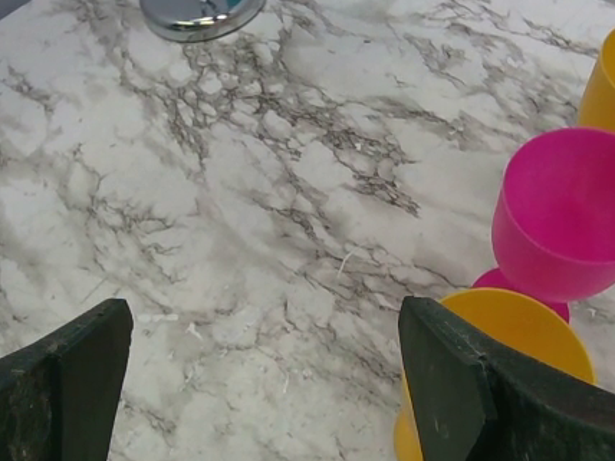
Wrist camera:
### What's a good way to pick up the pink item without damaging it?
Grip it gently around the sides, since squeezing hard could bend or crack its thin wall.

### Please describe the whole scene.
A white marble-patterned surface with grey veins fills most of the view, with brightly coloured cups along the right side. Two dark gripper fingers reach in from the bottom, and part of a round, shiny metallic object shows at the top edge.

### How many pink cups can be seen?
There is one pink cup.

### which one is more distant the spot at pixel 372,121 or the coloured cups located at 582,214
the spot at pixel 372,121

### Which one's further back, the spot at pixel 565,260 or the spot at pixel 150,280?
the spot at pixel 150,280

